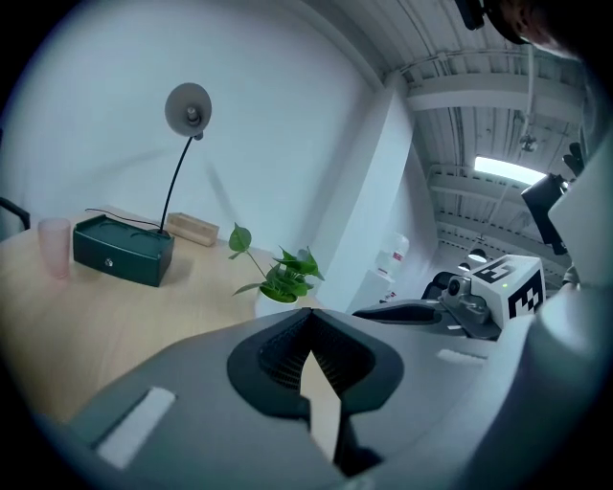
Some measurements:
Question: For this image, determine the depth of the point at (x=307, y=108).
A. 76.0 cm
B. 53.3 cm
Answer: A.

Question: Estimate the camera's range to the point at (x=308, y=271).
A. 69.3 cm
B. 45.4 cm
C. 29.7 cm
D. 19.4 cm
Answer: C.

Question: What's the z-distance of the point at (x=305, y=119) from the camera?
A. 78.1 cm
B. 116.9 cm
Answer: A.

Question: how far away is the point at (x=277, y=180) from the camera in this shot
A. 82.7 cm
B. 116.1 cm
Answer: A.

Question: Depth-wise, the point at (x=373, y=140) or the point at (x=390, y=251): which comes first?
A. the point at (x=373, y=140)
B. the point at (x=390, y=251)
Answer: A.

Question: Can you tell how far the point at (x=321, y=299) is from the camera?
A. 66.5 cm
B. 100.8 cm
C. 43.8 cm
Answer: B.

